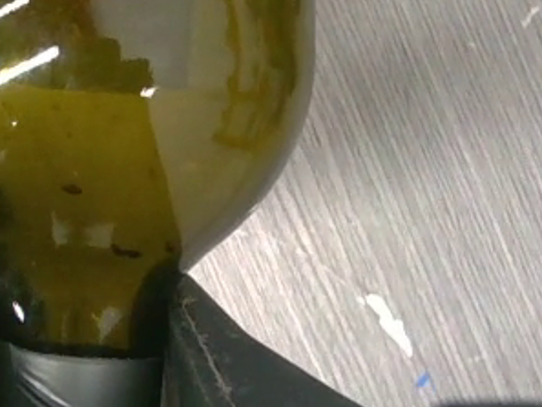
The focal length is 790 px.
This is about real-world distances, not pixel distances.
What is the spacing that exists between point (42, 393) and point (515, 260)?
26.1 centimetres

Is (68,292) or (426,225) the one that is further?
(426,225)

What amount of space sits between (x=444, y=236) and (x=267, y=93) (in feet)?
0.77

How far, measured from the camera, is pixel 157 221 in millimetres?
110

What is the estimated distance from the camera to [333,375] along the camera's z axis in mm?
348

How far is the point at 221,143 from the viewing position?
0.361 ft

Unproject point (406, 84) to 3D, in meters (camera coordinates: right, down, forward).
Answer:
(0.050, -0.046, 0.326)

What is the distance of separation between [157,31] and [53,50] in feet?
0.04

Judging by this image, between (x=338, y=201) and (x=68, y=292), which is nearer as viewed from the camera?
(x=68, y=292)

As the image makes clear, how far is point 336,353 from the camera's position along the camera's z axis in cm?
34.6

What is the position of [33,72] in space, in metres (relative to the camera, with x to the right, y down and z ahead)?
(-0.030, -0.017, 0.098)

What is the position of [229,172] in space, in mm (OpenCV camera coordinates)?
(-6, -4, 114)

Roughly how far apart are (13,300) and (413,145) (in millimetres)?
240

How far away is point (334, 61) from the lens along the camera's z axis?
0.33 m

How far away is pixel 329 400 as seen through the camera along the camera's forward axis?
0.288 ft

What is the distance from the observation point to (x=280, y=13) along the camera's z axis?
11.4 cm

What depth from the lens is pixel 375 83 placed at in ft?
1.07

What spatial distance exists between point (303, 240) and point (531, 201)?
8.7 centimetres

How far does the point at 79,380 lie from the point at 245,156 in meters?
0.04

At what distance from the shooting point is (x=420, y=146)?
0.33m
